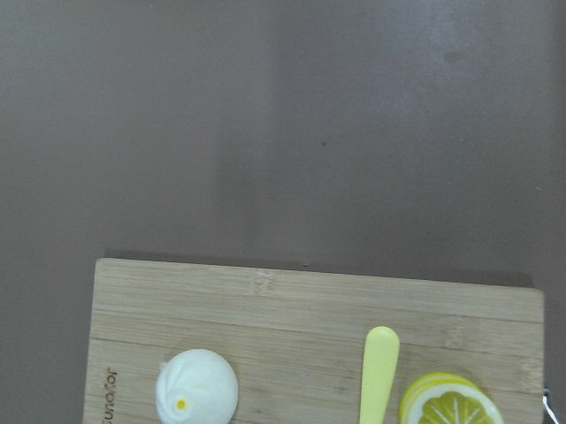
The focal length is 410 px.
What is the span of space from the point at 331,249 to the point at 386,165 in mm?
75

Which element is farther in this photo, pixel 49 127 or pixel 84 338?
pixel 49 127

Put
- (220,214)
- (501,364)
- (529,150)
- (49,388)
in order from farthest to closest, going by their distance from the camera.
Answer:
1. (49,388)
2. (220,214)
3. (529,150)
4. (501,364)

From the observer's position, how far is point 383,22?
31.5 cm

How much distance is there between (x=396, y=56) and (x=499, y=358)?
0.736ft

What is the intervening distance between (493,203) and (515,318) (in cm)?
7.8

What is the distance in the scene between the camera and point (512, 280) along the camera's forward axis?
280 mm

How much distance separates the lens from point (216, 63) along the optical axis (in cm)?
34.4

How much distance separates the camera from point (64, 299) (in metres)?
0.359

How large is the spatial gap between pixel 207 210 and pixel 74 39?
211 millimetres

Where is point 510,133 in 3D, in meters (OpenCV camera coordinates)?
(0.159, -0.054, 0.287)

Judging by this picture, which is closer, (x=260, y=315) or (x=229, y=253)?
(x=260, y=315)

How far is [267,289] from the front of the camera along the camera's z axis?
0.301 m

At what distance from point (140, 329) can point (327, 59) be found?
0.259 meters

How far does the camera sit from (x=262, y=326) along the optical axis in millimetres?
299

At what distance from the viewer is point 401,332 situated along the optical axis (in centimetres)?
27.7

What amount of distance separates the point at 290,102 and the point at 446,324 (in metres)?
0.199

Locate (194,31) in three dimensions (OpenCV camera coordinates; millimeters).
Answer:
(-77, -154, 351)

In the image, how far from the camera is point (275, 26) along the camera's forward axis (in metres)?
0.335

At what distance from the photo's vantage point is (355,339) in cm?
28.3

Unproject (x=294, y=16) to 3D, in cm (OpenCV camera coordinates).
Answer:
(0.9, -15.8, 33.2)

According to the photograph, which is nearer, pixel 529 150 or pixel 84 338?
pixel 529 150

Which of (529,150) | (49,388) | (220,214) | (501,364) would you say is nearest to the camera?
(501,364)
